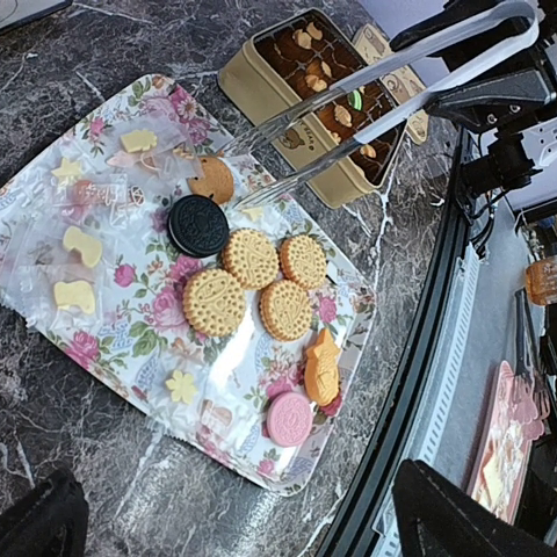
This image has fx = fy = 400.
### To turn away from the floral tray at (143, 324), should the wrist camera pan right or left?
Right

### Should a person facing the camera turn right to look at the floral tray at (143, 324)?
Yes

